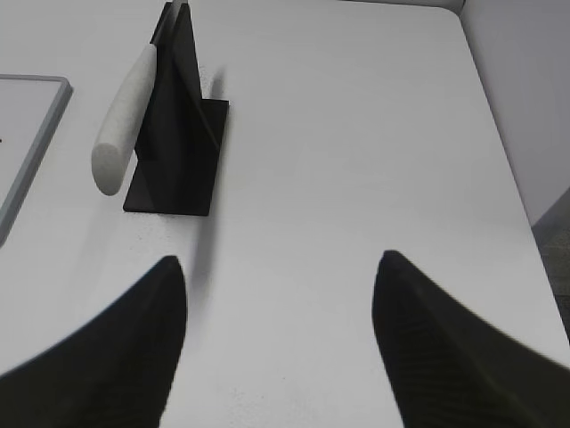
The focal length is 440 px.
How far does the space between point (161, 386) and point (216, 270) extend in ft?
0.940

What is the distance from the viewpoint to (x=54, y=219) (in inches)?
15.83

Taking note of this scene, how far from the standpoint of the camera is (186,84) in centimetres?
38.6

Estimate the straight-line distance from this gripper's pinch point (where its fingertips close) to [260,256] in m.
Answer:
0.271

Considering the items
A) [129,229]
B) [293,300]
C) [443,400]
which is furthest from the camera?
[129,229]

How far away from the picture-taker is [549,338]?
1.175 feet

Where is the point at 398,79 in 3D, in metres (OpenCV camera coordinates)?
(0.138, -0.145, 0.542)

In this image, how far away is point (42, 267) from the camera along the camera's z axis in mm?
374

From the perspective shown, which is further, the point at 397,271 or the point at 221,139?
the point at 221,139

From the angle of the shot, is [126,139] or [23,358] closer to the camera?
[126,139]

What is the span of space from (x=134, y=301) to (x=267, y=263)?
0.298 meters

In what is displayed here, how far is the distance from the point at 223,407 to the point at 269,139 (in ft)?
0.877

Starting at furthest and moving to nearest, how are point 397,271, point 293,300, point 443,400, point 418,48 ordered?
point 418,48
point 293,300
point 397,271
point 443,400

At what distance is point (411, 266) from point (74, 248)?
35.4 cm

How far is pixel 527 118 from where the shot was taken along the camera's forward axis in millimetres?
452

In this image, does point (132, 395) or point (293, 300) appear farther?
point (293, 300)

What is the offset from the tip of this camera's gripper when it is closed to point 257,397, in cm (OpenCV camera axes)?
(-2.0, 12.0, 20.0)

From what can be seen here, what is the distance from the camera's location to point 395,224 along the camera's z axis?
1.365 ft

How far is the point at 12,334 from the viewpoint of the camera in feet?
1.111

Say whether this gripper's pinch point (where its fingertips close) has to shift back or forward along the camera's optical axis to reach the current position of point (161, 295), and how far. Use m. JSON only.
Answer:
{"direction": "back", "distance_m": 0.026}

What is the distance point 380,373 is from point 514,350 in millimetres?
286

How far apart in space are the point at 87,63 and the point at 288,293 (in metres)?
0.378

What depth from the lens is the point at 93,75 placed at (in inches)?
20.45

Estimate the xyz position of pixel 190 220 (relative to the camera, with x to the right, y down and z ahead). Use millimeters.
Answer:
(-90, 22, 408)

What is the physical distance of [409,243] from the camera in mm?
404

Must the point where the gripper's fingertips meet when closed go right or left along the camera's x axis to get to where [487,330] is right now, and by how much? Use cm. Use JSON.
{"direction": "right", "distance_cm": 3.8}

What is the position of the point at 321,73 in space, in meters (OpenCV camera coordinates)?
(0.043, -0.153, 0.542)
